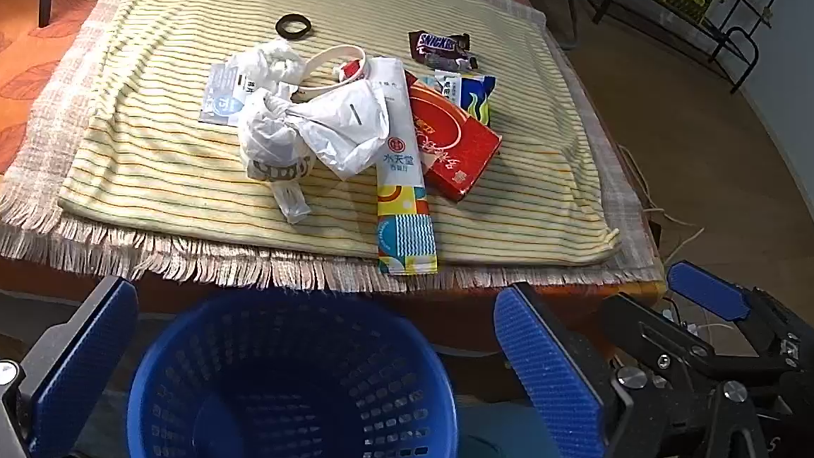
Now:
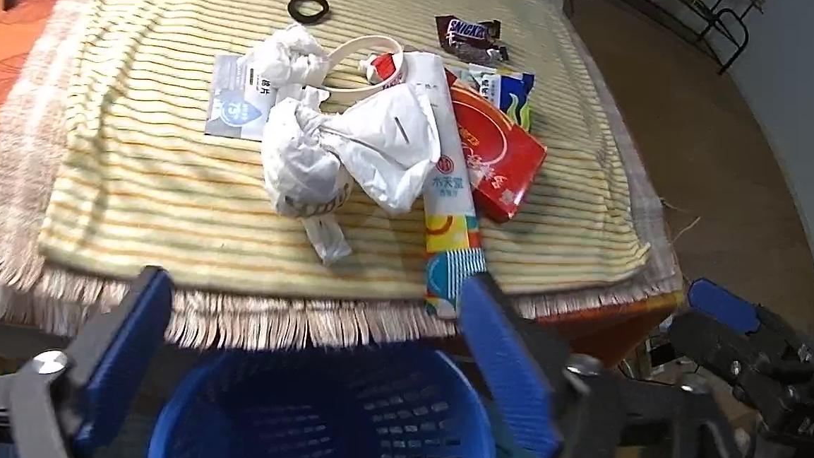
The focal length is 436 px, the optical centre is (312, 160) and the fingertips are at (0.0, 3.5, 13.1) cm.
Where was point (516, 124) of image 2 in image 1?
[473, 118]
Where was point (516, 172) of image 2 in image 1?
[470, 157]
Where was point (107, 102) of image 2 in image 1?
[121, 95]
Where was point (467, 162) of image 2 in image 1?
[420, 146]
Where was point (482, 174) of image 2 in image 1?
[436, 157]
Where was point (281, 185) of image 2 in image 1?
[250, 151]
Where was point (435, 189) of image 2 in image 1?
[386, 164]
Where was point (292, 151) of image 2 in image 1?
[257, 123]
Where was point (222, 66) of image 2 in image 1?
[216, 71]
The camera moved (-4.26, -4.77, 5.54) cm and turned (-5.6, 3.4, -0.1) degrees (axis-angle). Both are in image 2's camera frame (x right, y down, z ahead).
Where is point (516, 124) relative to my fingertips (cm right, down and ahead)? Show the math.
In image 1: (473, 118)
Lens distortion: too large to triangulate
Estimated depth ≈ 32.8 cm
Right of the camera ≈ 16.7 cm
Down from the camera ≈ -2.9 cm
From the fingertips = (right, down, depth) - fingertips = (16.7, -2.9, 32.8) - (0.0, 3.5, 13.1) = (16.7, -6.4, 19.7) cm
Between the fingers? no
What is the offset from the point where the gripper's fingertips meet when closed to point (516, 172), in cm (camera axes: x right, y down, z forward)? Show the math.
In image 1: (470, 157)
Lens distortion: too large to triangulate
Estimated depth ≈ 31.0 cm
Right of the camera ≈ 15.8 cm
Down from the camera ≈ 0.9 cm
From the fingertips = (right, down, depth) - fingertips = (15.8, 0.9, 31.0) - (0.0, 3.5, 13.1) = (15.8, -2.6, 17.9) cm
Between the fingers? no
